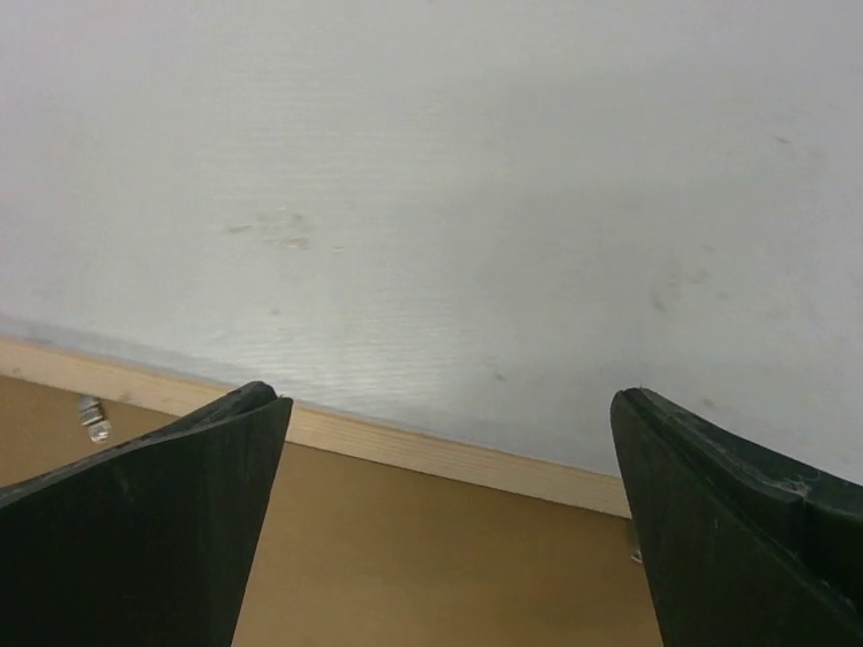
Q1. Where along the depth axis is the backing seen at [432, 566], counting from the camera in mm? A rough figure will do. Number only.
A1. 241

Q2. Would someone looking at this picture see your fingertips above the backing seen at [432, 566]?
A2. yes

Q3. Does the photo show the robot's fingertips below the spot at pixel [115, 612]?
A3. no

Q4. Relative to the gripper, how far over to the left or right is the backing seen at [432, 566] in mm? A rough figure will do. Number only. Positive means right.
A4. -8

